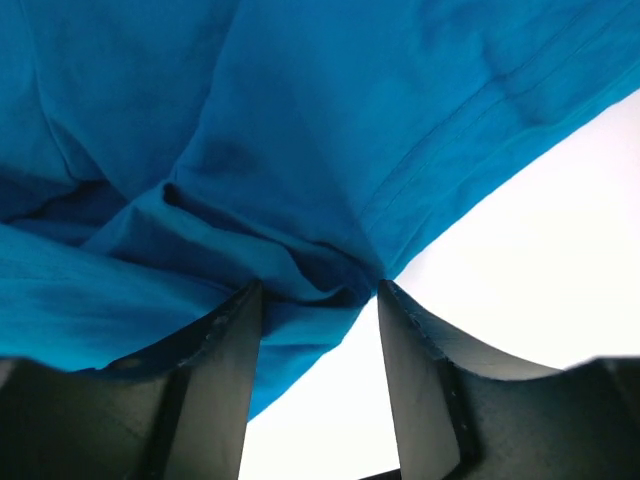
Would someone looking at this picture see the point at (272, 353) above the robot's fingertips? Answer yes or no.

No.

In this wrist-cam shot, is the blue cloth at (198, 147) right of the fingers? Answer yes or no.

No.

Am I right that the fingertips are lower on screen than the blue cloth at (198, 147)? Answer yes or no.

Yes.

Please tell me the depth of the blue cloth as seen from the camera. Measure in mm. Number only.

117

